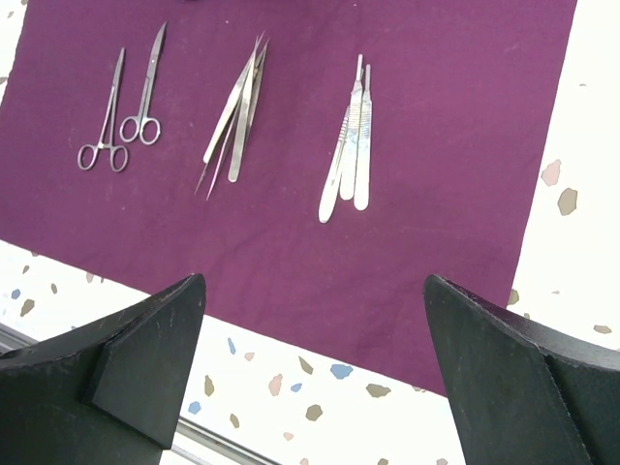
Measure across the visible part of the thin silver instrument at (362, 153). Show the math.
Real size ≈ 12.5 cm
Endpoints: (360, 209), (367, 65)
Size in the image = sqrt((367 - 360)^2 + (209 - 65)^2) = 144 px
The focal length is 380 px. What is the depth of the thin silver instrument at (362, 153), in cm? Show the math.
Depth = focal length * real size / size in the image = 380 * 12.5 / 144 = 33.0 cm
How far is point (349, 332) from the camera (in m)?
0.308
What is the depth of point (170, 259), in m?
0.372
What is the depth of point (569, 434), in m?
0.065
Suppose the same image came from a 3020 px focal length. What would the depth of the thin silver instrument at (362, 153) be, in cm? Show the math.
Depth = focal length * real size / size in the image = 3020 * 12.5 / 144 = 262.2 cm
